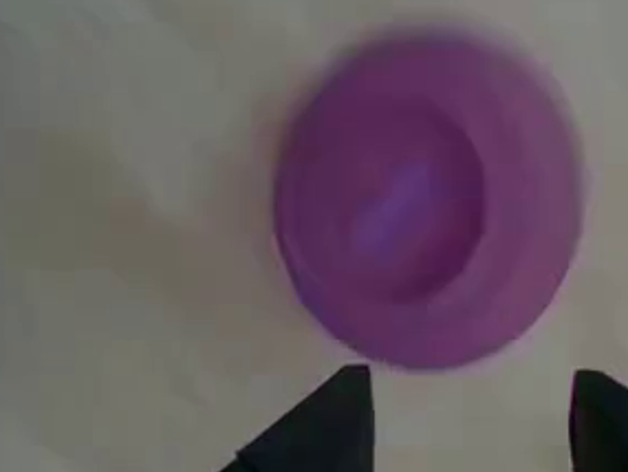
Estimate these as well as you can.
Prompt: What depth would a depth sensor at the camera report for pixel x=133, y=417 in m? Tell me briefly.
Response: Somewhere near 0.267 m.

Prompt: So how far away from us is pixel x=538, y=243 in this picture in m? Tell me briefly.
Response: The depth is 0.315 m.

Prompt: need distance pixel x=190, y=109 to pixel x=377, y=345
(Unit: m) Tell me briefly.
Response: That's roughly 0.118 m.

